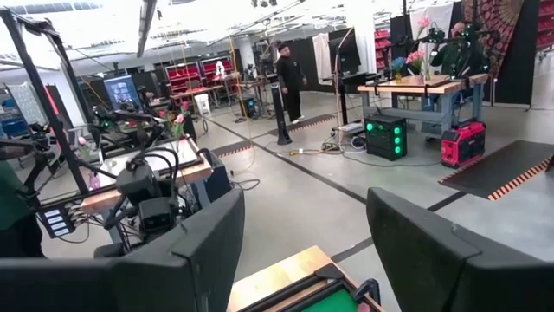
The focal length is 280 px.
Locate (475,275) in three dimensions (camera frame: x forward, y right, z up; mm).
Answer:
(55, 40, -24)

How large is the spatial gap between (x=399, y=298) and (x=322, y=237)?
7.480 feet

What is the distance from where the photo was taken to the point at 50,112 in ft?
5.091

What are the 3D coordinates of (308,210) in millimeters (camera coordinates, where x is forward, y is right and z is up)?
(2682, 311, -538)

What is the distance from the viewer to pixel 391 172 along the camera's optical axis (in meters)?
3.094

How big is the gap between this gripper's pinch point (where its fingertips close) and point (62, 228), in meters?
2.071

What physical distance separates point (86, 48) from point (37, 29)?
121.17 inches

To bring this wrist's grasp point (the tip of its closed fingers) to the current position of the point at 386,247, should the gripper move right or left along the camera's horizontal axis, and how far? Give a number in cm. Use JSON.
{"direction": "right", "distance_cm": 2.5}

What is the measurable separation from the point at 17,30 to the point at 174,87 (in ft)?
12.153

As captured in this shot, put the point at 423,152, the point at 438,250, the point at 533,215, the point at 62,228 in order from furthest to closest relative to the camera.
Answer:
the point at 423,152, the point at 533,215, the point at 62,228, the point at 438,250

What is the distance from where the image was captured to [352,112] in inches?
192.69

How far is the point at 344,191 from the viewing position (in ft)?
9.449

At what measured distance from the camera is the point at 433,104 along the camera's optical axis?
310.9cm

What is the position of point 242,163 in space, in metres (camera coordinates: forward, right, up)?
(4.207, -0.494, -0.146)

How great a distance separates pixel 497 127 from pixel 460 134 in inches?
52.18

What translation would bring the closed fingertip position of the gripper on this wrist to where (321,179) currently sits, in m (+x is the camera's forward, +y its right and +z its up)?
(3.116, 0.511, -0.282)

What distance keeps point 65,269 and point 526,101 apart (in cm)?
541.1

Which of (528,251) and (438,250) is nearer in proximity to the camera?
(438,250)

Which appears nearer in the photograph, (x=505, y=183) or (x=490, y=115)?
(x=505, y=183)

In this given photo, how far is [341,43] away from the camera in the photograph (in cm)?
391.6

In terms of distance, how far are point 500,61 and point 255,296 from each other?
5026 mm

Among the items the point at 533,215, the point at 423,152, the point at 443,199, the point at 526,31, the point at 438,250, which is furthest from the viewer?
the point at 526,31

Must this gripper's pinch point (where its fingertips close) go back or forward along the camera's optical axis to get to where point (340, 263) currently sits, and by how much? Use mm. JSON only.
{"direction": "forward", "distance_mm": 1833}

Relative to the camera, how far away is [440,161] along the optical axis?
3.079 m

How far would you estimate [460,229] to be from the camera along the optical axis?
70mm

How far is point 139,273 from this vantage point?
0.039 meters
